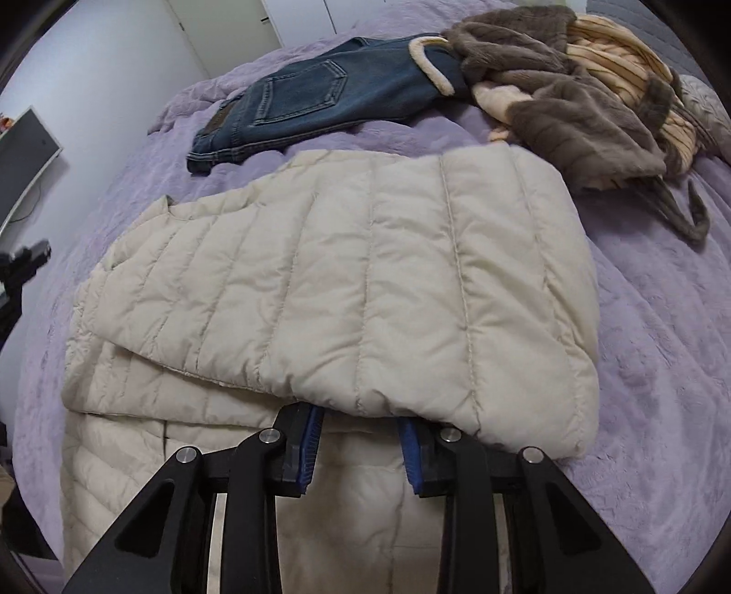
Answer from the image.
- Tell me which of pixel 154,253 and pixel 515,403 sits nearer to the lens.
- pixel 515,403
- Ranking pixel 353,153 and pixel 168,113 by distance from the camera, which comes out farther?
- pixel 168,113
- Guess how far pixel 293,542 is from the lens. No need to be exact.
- 9 cm
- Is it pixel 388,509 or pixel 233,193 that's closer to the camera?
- pixel 388,509
